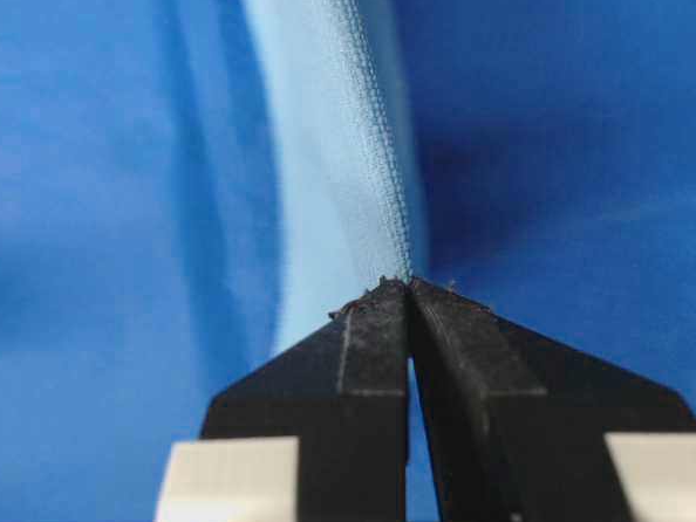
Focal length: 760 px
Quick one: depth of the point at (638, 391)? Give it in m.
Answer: About 0.085 metres.
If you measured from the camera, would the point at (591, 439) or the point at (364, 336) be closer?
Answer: The point at (591, 439).
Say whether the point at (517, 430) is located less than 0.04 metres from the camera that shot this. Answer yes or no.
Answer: No.
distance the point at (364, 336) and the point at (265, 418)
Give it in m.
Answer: About 0.030 metres.
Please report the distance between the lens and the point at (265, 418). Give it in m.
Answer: About 0.081 metres.
